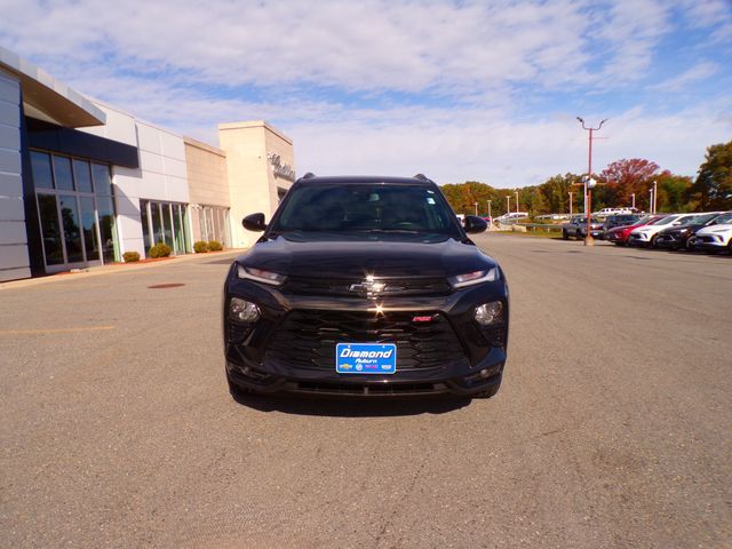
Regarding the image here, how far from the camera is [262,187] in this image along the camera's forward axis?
33781 mm

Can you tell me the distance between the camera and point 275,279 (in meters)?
2.82

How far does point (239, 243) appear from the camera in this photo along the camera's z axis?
111 feet

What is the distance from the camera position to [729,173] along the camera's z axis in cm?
5394

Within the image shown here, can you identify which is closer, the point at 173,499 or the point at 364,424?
the point at 173,499

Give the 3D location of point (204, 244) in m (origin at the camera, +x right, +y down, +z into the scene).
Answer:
(-8.92, -1.67, 25.62)

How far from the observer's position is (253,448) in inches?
109

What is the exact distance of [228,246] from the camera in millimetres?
32688

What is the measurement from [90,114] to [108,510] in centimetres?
1633

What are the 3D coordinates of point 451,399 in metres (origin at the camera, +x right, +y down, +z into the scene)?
(0.63, 0.93, 3.45)

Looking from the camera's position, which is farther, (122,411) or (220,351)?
(220,351)

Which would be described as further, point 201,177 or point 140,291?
point 201,177

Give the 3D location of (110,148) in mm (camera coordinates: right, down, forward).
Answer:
(-10243, -5064, 18625)

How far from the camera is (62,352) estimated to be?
5.02m

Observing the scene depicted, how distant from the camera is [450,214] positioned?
14.0 ft

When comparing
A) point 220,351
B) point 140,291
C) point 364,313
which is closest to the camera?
point 364,313

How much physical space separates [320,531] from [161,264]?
17769 mm

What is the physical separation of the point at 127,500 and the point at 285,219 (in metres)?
2.48

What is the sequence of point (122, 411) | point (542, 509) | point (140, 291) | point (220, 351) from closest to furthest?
1. point (542, 509)
2. point (122, 411)
3. point (220, 351)
4. point (140, 291)

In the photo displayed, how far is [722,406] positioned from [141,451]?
13.0ft

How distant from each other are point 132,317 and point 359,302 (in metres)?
5.41

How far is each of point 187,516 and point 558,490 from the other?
1823 mm

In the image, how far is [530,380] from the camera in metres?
3.94
